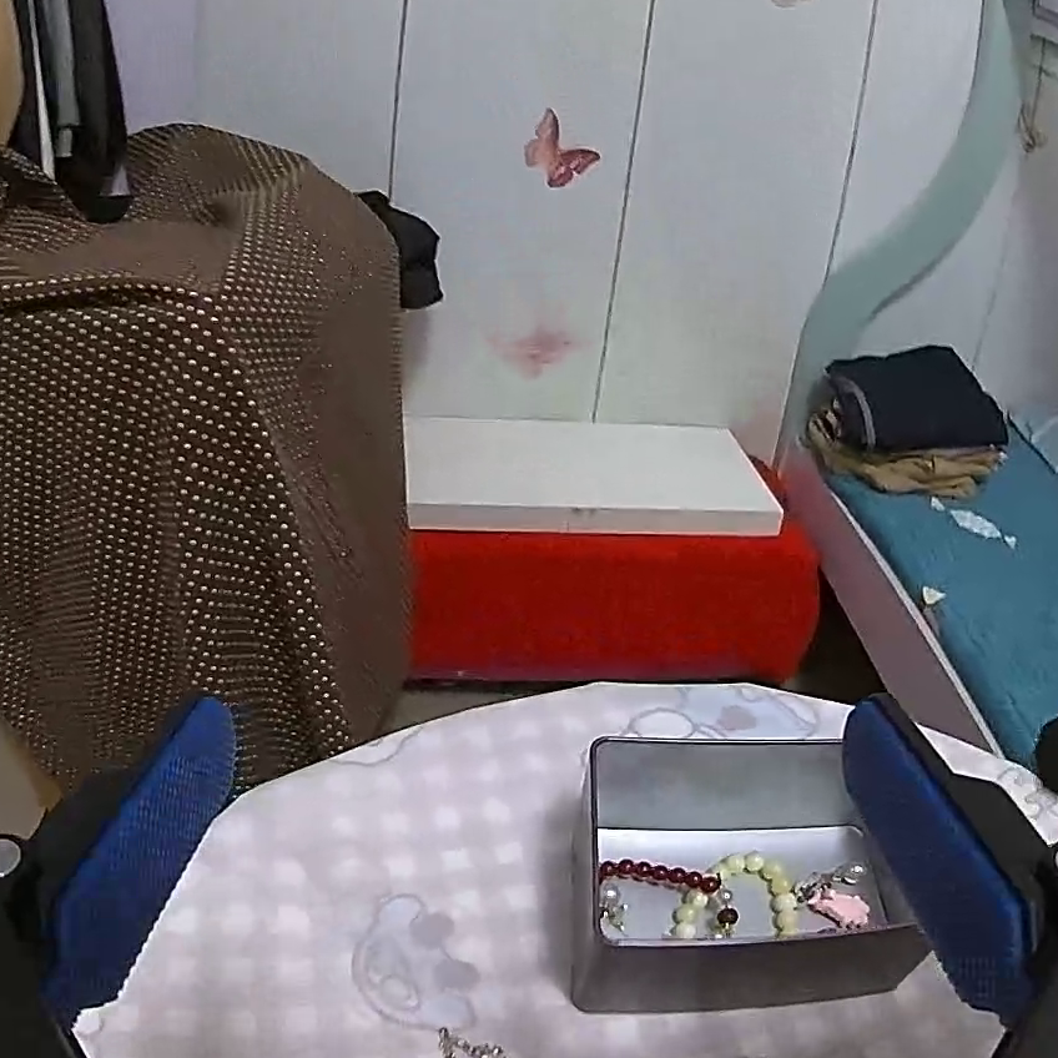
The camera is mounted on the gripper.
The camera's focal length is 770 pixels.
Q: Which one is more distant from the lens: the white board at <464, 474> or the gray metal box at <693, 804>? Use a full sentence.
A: From the camera's viewpoint, the farther of the white board at <464, 474> and the gray metal box at <693, 804> is the white board.
